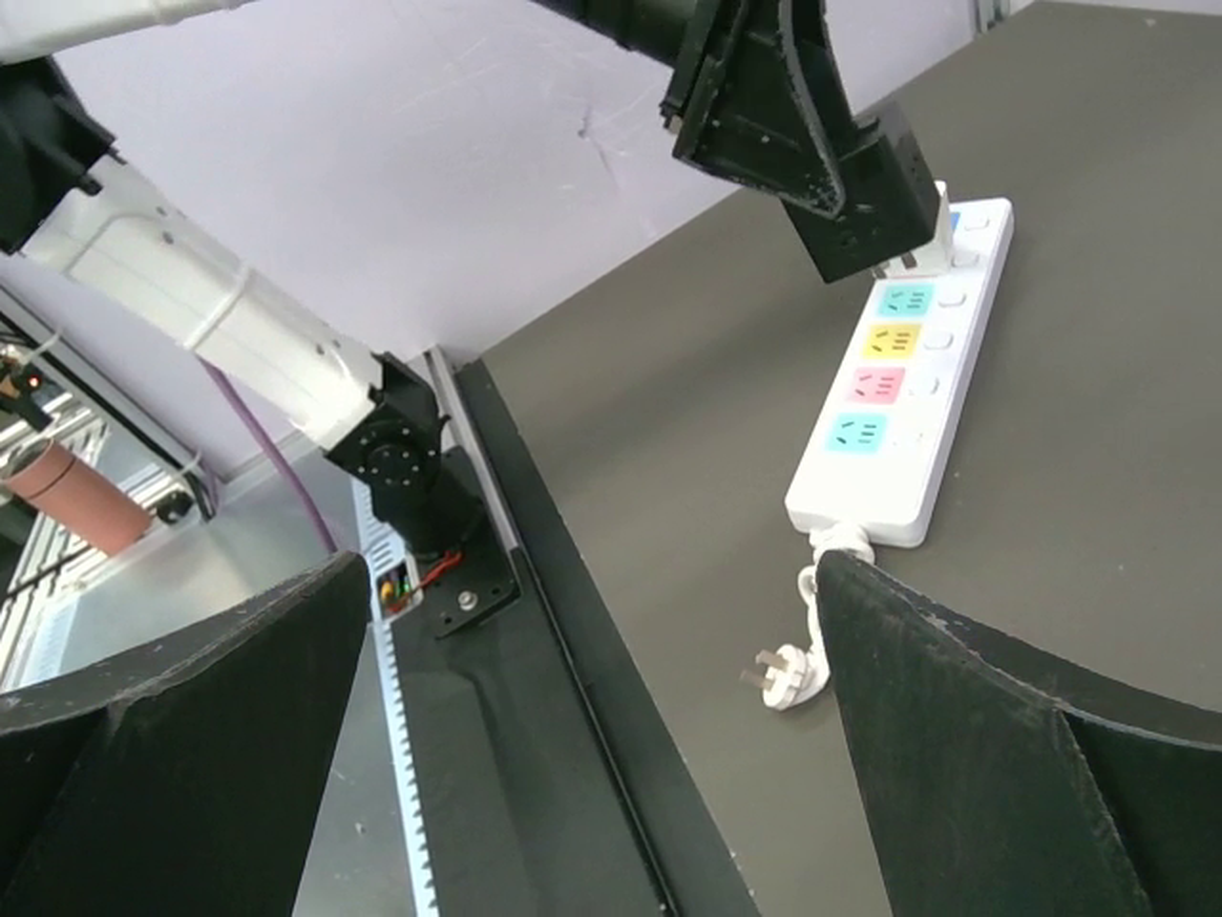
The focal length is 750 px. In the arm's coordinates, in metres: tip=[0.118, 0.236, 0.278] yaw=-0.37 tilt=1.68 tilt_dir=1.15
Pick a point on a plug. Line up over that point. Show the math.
Plug: pixel (795, 677)
Spot straight below the gripper: below the image
Error right in the image ≈ 0.003 m
Error up in the image ≈ 0.111 m
Image right, in the arm's axes = (cos(yaw), sin(yaw)) = (cos(-0.37), sin(-0.37)) = (0.932, -0.362)
Image up, in the arm's axes = (-sin(yaw), cos(yaw)) = (0.362, 0.932)
Move = error right × image right + error up × image up = 0.003 × (0.932, -0.362) + 0.111 × (0.362, 0.932) = (0.043, 0.102) m
Goal = tip + move = (0.118, 0.236) + (0.043, 0.102) = (0.161, 0.338) m
Distance to move = √(0.043² + 0.102²) = 0.111 m
Already lined up (within 0.02 m)? 0.111 ≥ 0.02, so no
